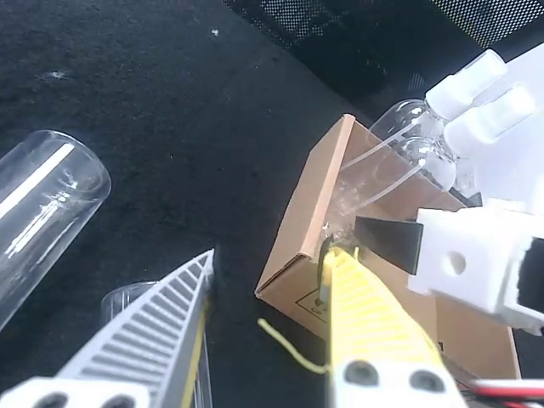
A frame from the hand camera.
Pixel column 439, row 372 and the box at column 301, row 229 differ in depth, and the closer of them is pixel column 439, row 372.
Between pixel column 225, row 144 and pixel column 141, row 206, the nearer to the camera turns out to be pixel column 141, row 206.
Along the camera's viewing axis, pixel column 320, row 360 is 8 in out.
